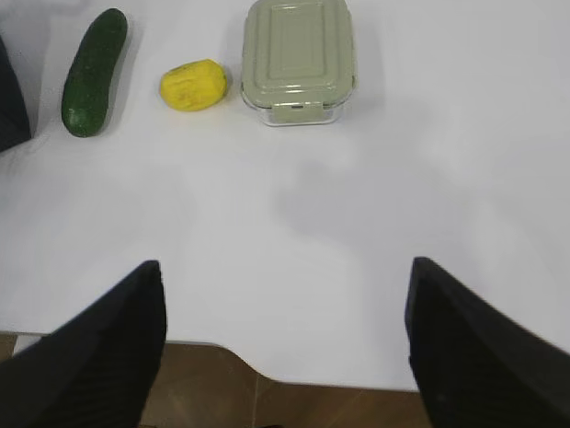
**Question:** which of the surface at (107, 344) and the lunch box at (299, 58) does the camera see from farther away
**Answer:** the lunch box at (299, 58)

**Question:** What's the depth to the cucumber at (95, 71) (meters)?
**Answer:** roughly 0.471 meters

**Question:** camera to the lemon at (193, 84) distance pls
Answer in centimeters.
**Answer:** roughly 44.4 centimeters

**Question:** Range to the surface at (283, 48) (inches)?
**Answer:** roughly 16.7 inches

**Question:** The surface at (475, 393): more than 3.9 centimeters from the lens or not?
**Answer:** yes

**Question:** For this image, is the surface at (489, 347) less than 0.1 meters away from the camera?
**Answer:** yes

